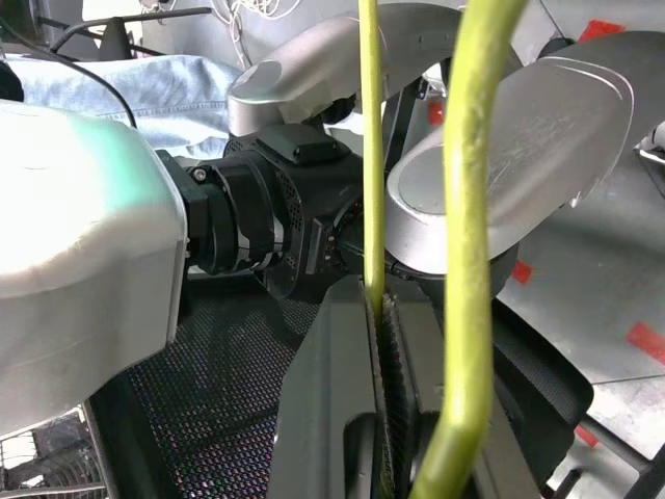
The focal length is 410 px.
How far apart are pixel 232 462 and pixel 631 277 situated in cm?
73.0

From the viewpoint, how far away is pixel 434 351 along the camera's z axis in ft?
0.228

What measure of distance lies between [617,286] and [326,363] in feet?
2.772

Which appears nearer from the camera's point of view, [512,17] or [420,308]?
[512,17]

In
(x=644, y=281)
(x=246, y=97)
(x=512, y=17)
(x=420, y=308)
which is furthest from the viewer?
(x=644, y=281)

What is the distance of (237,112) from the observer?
352 millimetres

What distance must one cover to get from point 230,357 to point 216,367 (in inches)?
0.75

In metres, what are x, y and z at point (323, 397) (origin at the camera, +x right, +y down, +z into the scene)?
(-0.001, 0.023, 0.063)

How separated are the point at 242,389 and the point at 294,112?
0.261 meters

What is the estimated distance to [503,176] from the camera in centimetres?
22.9

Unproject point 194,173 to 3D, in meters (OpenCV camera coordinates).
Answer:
(-0.069, -0.039, 0.209)

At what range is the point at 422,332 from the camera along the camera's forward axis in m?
0.073

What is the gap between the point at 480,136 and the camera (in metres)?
0.055

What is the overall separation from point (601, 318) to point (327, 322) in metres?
0.866

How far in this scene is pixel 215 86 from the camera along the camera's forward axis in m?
0.852

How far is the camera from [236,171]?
8.43 inches

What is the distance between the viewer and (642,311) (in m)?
0.712

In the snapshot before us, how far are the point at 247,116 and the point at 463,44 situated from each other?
31.7 cm

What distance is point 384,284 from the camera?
0.089 metres

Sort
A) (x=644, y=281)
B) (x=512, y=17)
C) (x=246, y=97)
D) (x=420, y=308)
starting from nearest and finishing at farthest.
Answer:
1. (x=512, y=17)
2. (x=420, y=308)
3. (x=246, y=97)
4. (x=644, y=281)

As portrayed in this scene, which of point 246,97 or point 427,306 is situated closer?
point 427,306

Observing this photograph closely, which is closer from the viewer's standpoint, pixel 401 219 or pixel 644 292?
pixel 401 219

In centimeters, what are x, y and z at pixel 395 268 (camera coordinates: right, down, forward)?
(4.0, 1.1, 24.6)
